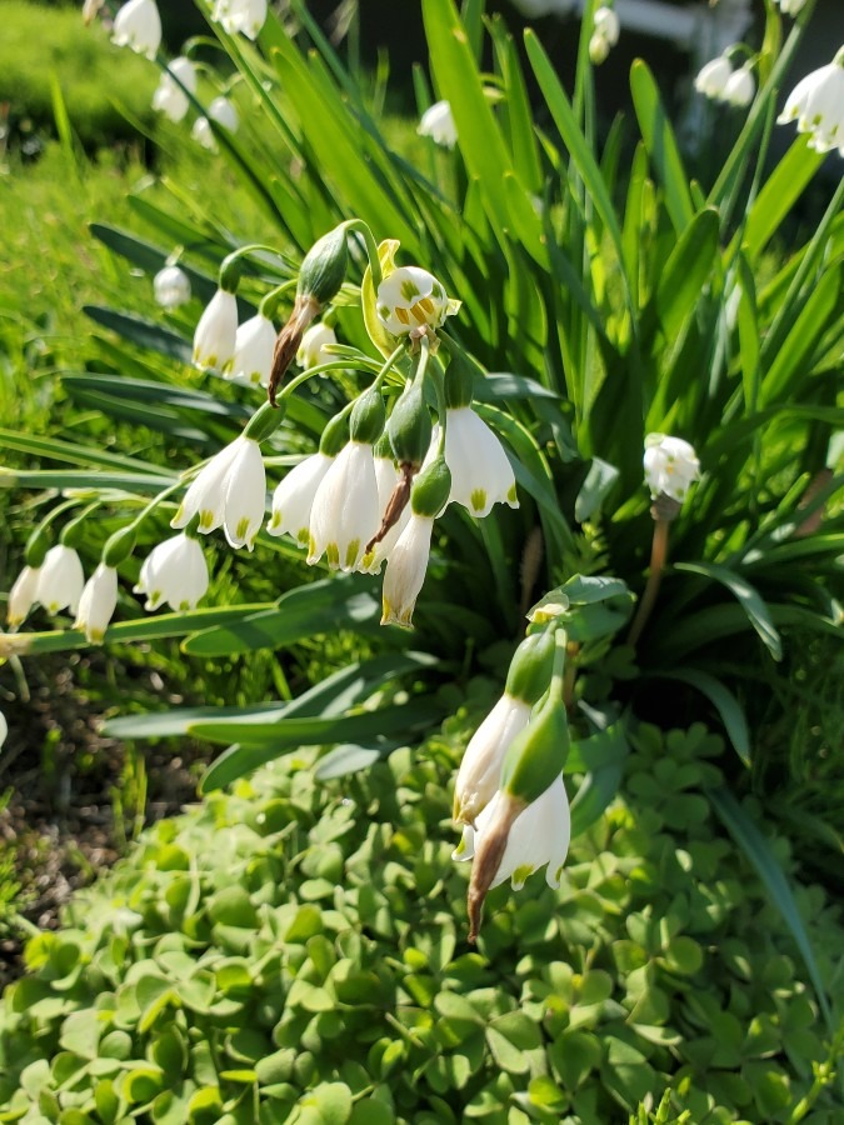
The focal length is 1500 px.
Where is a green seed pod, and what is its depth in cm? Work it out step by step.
Position in the image: (537, 754)
Endpoints: (515, 796), (562, 701)
Size in pixels = sqrt((562 - 515)^2 + (796 - 701)^2) = 106 px
Actual size ≈ 1.4 cm
Distance from the camera = focal length * actual size / size in pixels = 1500 * 1.4 / 106 = 19.8 cm
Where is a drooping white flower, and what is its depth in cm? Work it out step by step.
Position in the image: (345, 509)
Endpoints: (331, 569), (359, 441)
Size in pixels = sqrt((359 - 331)^2 + (569 - 441)^2) = 131 px
Actual size ≈ 2.0 cm
Distance from the camera = focal length * actual size / size in pixels = 1500 * 2.0 / 131 = 22.9 cm
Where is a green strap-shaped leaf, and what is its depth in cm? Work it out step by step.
Position in the image: (770, 881)
Endpoints: (723, 789), (833, 1029)
Size in pixels = sqrt((833 - 723)^2 + (1029 - 789)^2) = 264 px
Actual size ≈ 5.6 cm
Distance from the camera = focal length * actual size / size in pixels = 1500 * 5.6 / 264 = 31.8 cm
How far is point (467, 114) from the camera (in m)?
0.352
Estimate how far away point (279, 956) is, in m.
0.300
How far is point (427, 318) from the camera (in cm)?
23.5
